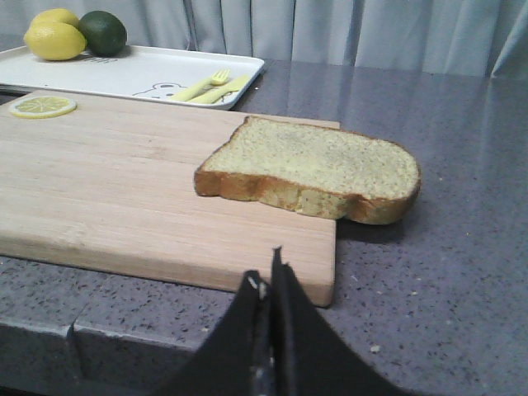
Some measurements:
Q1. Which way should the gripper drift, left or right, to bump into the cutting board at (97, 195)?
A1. left

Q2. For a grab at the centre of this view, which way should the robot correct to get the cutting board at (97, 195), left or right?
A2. left

